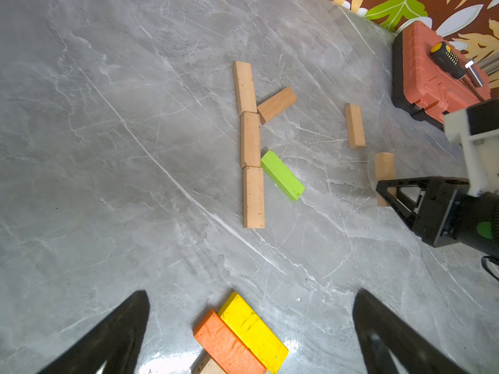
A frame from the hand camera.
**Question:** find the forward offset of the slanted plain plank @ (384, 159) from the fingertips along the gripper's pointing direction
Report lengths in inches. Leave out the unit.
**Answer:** 9.4

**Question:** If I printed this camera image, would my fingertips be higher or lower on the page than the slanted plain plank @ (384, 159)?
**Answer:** Lower.

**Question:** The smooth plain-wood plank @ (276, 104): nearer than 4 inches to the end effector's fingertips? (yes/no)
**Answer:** No.

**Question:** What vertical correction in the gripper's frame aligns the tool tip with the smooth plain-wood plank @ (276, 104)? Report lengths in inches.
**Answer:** up: 1.8

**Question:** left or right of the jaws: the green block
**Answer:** right

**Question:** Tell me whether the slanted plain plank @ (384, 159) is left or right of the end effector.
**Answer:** right

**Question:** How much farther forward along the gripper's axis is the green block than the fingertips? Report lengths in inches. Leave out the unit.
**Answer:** 8.2

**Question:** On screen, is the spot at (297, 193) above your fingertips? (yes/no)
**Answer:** Yes.

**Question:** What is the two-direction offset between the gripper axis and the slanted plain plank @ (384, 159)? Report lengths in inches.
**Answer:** right: 8.1 and down: 1.0

